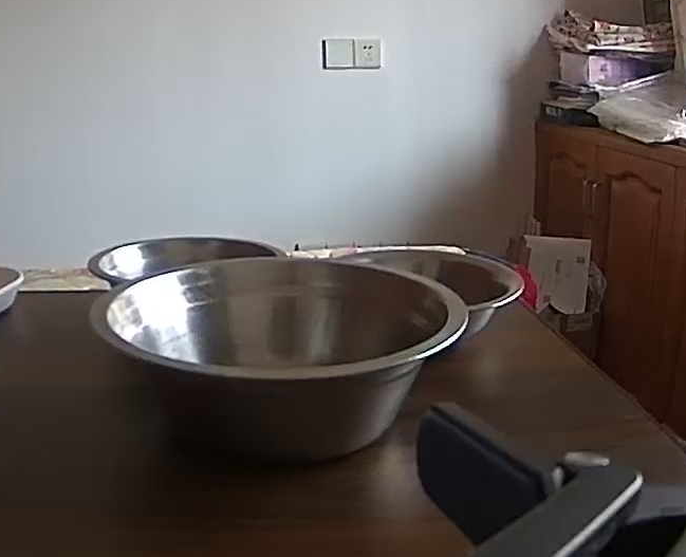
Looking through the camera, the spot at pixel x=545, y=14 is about 2.34 m away.
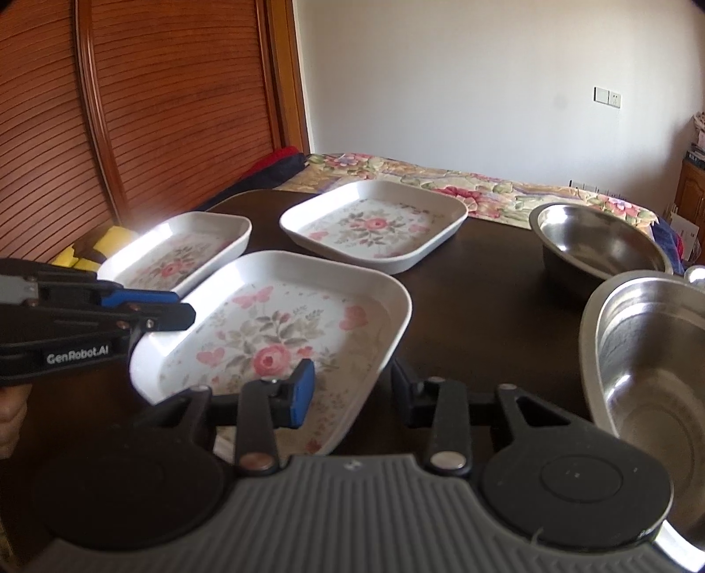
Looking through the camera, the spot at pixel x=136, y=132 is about 0.67 m away.
